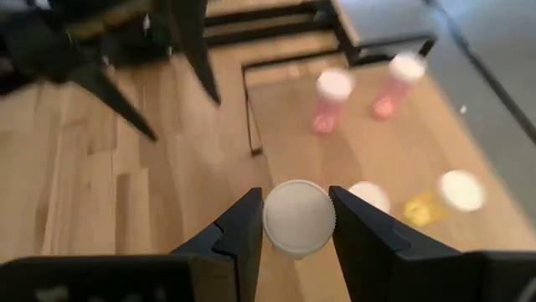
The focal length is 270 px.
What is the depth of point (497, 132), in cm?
142.3
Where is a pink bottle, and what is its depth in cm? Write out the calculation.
Location: (408, 63)
Opposite edges: (373, 113), (417, 54)
Span in the image = √((417 − 373)² + (113 − 54)²) = 74 px
Real span ≈ 6.5 cm
Distance from the camera = focal length × real span / span in the image = 270 × 6.5 / 74 = 23.7 cm
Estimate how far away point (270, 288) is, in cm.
32.8
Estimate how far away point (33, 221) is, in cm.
35.4
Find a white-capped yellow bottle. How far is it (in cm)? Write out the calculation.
Location: (456, 196)
Opposite edges: (437, 182), (447, 216)
Span in the image = √((447 − 437)² + (216 − 182)²) = 35 px
Real span ≈ 2.3 cm
Distance from the camera = focal length × real span / span in the image = 270 × 2.3 / 35 = 17.7 cm
